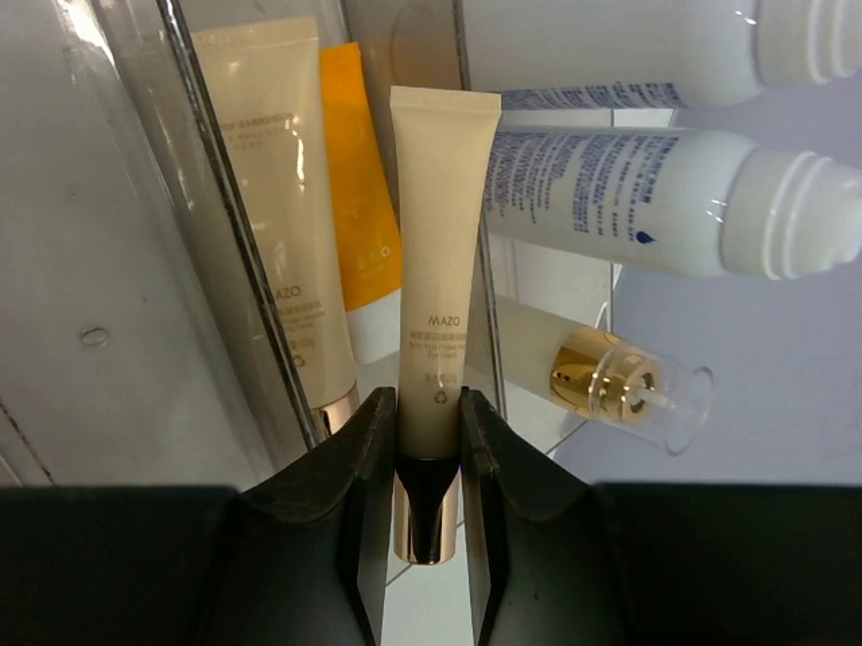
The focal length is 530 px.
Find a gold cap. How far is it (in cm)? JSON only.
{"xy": [426, 518], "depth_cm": 12.7}
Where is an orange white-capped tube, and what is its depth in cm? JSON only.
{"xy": [357, 216], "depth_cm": 19.1}
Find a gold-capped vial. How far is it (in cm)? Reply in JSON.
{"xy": [609, 380], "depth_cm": 20.0}
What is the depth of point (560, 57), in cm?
15.4
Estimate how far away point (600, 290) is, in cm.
35.5
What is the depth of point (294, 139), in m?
0.158
